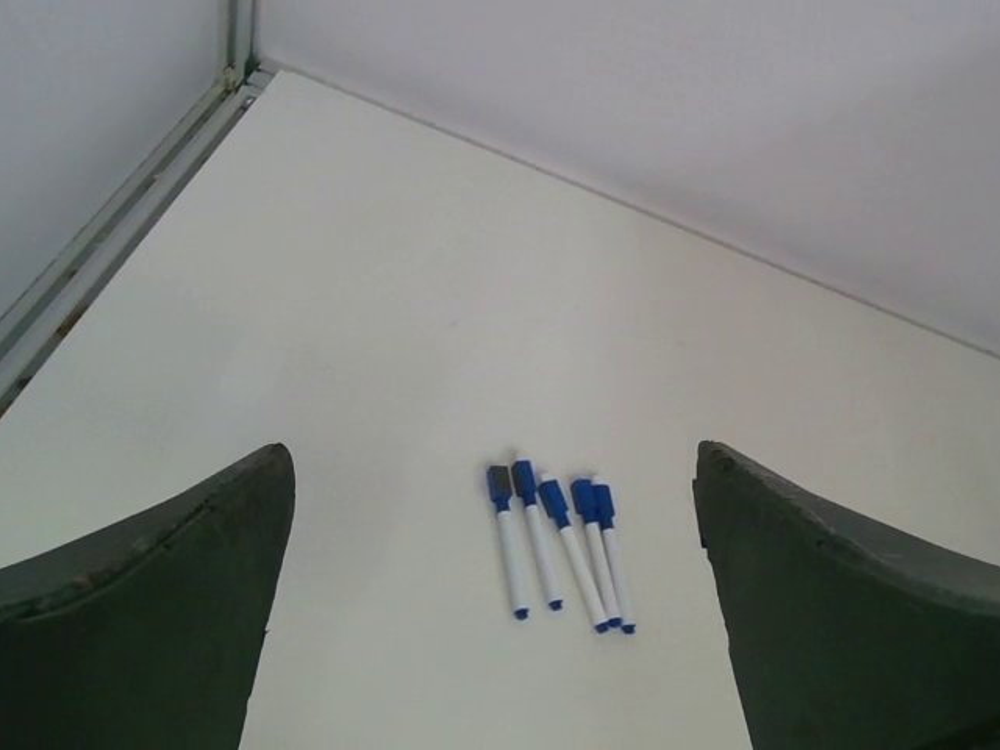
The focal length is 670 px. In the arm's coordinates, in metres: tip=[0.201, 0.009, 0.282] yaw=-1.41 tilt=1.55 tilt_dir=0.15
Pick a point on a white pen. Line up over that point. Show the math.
White pen: pixel (555, 507)
Spot straight below the gripper: (335, 715)
Gap right in the image ≈ 0.131 m
Gap up in the image ≈ 0.140 m
Image right, in the arm's axes = (cos(yaw), sin(yaw)) = (cos(-1.41), sin(-1.41)) = (0.160, -0.987)
Image up, in the arm's axes = (-sin(yaw), cos(yaw)) = (0.987, 0.160)
Move = gap right * image right + gap up * image up = 0.131 * (0.160, -0.987) + 0.140 * (0.987, 0.160) = (0.159, -0.107) m
Target = tip + move = (0.201, 0.009) + (0.159, -0.107) = (0.360, -0.098) m
Distance to move = sqrt(0.159^2 + (-0.107)^2) = 0.192 m
Lined up before moving (within 0.02 m)? 0.192 >= 0.02, so no
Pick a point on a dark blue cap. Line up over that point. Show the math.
Dark blue cap: pixel (524, 472)
Spot straight below the gripper: (335, 715)
Gap right in the image ≈ 0.107 m
Gap up in the image ≈ 0.161 m
Image right, in the arm's axes = (cos(yaw), sin(yaw)) = (cos(-1.41), sin(-1.41)) = (0.160, -0.987)
Image up, in the arm's axes = (-sin(yaw), cos(yaw)) = (0.987, 0.160)
Move = gap right * image right + gap up * image up = 0.107 * (0.160, -0.987) + 0.161 * (0.987, 0.160) = (0.176, -0.080) m
Target = tip + move = (0.201, 0.009) + (0.176, -0.080) = (0.377, -0.071) m
Distance to move = sqrt(0.176^2 + (-0.080)^2) = 0.193 m
Lined up before moving (within 0.02 m)? 0.193 >= 0.02, so no
